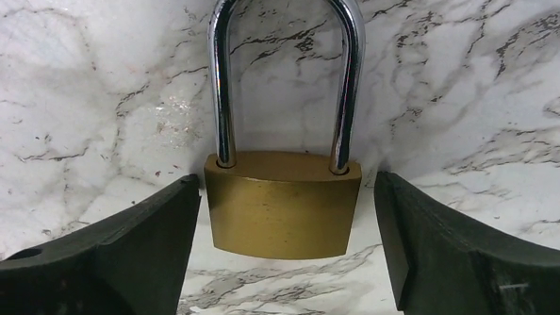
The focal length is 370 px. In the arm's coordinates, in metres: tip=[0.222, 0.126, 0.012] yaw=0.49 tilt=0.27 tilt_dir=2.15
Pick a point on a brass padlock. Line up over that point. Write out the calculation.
Brass padlock: at (281, 205)
Spot straight below the gripper: (290, 183)
Offset right in the picture ≈ -0.002 m
Offset up in the picture ≈ 0.003 m
Picture right, in the arm's axes = (cos(yaw), sin(yaw)) = (cos(0.49), sin(0.49)) = (0.882, 0.471)
Picture up, in the arm's axes = (-sin(yaw), cos(yaw)) = (-0.471, 0.882)
Move = offset right · picture right + offset up · picture up = -0.002 · (0.882, 0.471) + 0.003 · (-0.471, 0.882) = (-0.003, 0.002) m
Target = tip + move = (0.222, 0.126) + (-0.003, 0.002) = (0.219, 0.128) m
Length of the move = √((-0.003)² + 0.002²) = 0.004 m
Lined up to begin with (within 0.02 m)? 0.004 < 0.02, so yes
